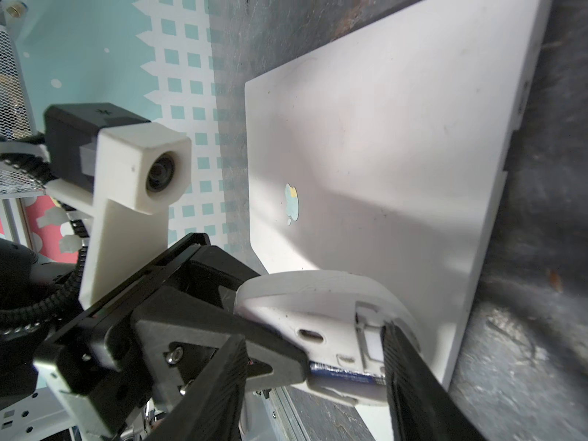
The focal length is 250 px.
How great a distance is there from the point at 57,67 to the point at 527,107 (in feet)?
2.552

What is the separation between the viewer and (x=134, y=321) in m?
0.116

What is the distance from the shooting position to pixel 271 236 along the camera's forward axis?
303 mm

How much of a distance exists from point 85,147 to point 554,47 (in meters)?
0.167

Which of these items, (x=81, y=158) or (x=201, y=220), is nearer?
(x=81, y=158)

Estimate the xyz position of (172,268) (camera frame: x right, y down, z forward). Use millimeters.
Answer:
(-68, 25, 144)

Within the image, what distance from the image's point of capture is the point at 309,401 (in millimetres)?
274

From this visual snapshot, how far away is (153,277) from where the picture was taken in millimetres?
139

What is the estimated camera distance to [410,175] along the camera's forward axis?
11.1cm

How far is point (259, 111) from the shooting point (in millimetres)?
283

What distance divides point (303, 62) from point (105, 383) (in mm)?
208

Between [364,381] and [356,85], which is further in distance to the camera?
[356,85]

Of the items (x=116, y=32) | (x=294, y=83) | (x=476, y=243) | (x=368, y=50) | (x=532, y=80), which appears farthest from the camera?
(x=116, y=32)

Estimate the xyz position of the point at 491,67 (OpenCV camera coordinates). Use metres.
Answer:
(0.065, -0.047, 0.076)

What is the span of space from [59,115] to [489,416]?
20.8 centimetres

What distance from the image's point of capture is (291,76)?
20.3cm

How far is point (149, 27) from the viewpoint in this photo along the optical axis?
584mm
